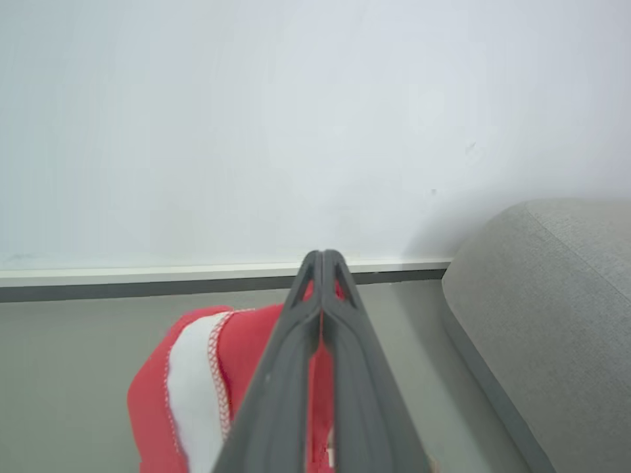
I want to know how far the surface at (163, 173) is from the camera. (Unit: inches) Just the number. 18.0
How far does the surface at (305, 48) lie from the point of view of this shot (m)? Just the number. 0.397
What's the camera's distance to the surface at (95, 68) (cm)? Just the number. 36.1
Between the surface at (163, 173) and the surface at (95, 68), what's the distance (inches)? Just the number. 5.7
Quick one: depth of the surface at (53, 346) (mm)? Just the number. 468
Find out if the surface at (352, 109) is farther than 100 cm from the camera Nope
